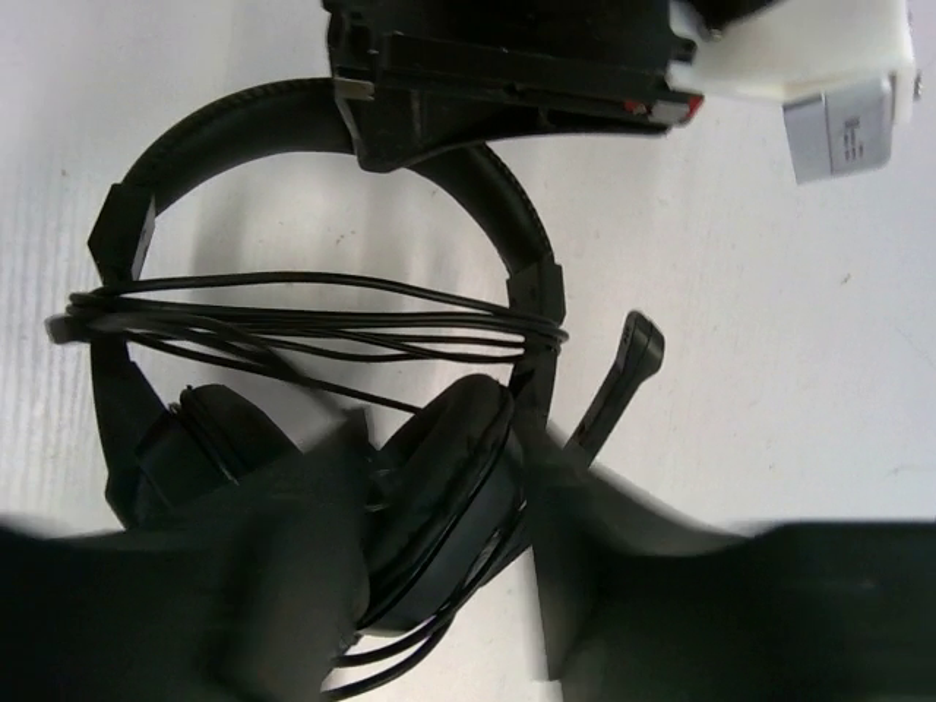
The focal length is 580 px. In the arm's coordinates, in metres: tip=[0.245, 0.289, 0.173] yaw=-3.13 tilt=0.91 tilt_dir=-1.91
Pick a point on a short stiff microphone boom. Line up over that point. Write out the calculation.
Short stiff microphone boom: at (614, 380)
Where the gripper would land: (333, 377)
Error right in the image ≈ 0.059 m
Error up in the image ≈ 0.008 m
Image right, in the arm's axes = (cos(yaw), sin(yaw)) = (cos(-3.13), sin(-3.13)) = (-1.000, -0.012)
Image up, in the arm's axes = (-sin(yaw), cos(yaw)) = (0.012, -1.000)
Move = error right × image right + error up × image up = 0.059 × (-1.000, -0.012) + 0.008 × (0.012, -1.000) = (-0.059, -0.009) m
Goal = tip + move = (0.245, 0.289) + (-0.059, -0.009) = (0.186, 0.280) m
Length of the move = √((-0.059)² + (-0.009)²) = 0.060 m
Already lined up (within 0.02 m)? 0.060 ≥ 0.02, so no
